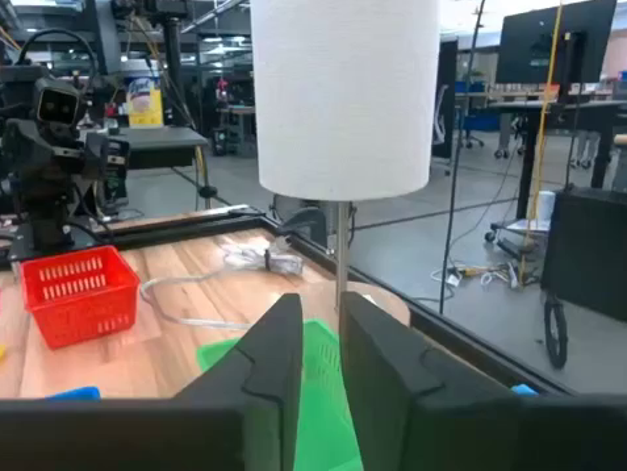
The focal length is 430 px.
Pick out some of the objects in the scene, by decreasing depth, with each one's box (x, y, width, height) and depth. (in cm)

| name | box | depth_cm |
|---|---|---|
| clear power cord | [138, 241, 166, 89] | 65.7 |
| red plastic basket | [20, 246, 119, 103] | 43.7 |
| green plastic basket | [197, 320, 164, 151] | 32.0 |

